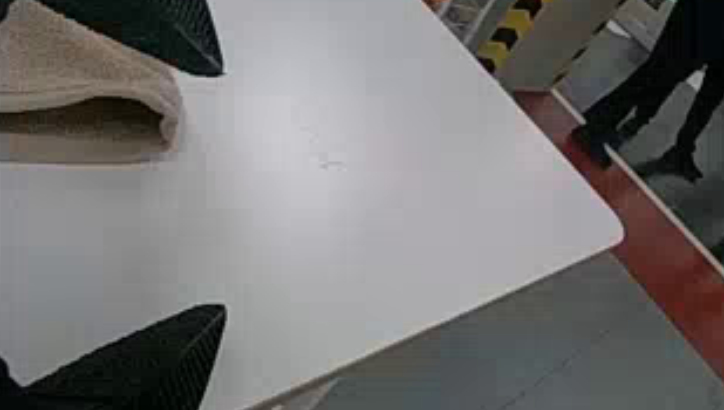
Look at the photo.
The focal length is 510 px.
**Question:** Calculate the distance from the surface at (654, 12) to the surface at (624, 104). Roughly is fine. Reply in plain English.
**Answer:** About 3.9 m, straight-line.

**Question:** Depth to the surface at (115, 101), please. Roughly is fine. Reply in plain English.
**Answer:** It's 0.3 m away.

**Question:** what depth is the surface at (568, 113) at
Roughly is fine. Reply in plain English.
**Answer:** The camera is 3.0 m from the surface at (568, 113).

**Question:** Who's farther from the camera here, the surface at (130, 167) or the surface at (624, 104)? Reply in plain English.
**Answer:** The surface at (624, 104) is the more distant one.

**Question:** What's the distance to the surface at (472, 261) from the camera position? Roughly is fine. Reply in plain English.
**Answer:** It's 0.4 m away.

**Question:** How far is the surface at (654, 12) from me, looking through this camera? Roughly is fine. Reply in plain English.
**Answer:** The depth is 5.4 m.

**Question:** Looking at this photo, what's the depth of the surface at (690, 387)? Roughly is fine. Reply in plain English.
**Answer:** It's roughly 1.7 m from the lens.

